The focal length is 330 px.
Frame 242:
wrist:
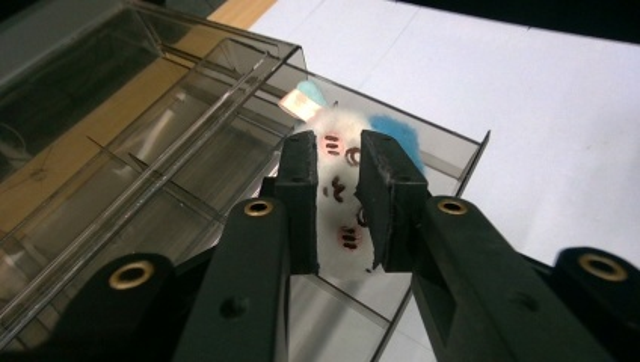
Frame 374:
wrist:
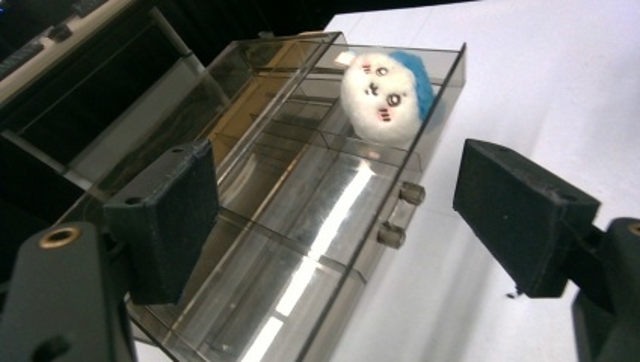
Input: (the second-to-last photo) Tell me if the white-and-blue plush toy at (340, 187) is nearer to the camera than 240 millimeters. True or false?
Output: true
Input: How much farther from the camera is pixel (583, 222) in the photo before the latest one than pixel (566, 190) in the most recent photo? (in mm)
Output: 117 millimeters
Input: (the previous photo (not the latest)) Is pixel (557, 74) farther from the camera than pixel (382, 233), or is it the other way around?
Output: pixel (557, 74)
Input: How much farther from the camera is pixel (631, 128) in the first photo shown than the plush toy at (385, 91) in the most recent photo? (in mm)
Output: 29 millimeters
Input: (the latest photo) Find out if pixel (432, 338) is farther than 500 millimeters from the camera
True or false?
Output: false
